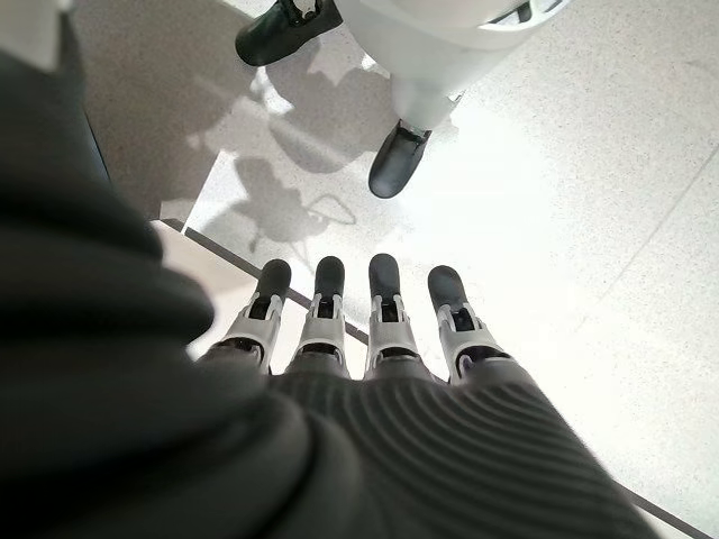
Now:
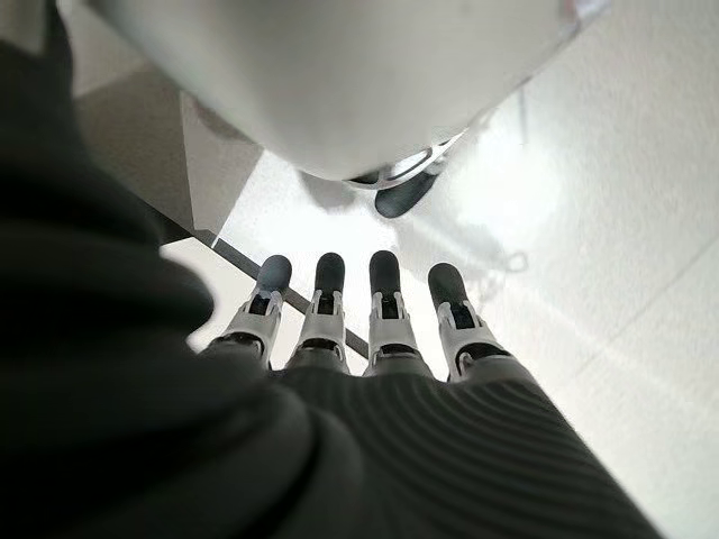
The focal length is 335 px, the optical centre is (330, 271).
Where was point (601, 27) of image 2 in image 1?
out of view
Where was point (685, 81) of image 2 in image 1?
[645, 39]
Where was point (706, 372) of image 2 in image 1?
[694, 322]
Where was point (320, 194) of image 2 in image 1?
[299, 172]
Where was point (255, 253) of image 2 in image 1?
[229, 240]
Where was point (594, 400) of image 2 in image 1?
[591, 363]
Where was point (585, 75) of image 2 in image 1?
[553, 37]
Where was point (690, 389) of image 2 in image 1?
[681, 341]
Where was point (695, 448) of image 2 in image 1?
[693, 403]
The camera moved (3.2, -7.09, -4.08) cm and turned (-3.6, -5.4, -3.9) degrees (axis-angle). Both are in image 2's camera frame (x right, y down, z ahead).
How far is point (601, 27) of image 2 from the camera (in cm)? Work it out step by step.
In image 1: out of view, so can't triangulate
Estimated depth ≈ 46.9 cm
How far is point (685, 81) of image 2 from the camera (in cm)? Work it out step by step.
In image 1: (645, 39)
Lens distortion: too large to triangulate
Estimated depth ≈ 45.9 cm
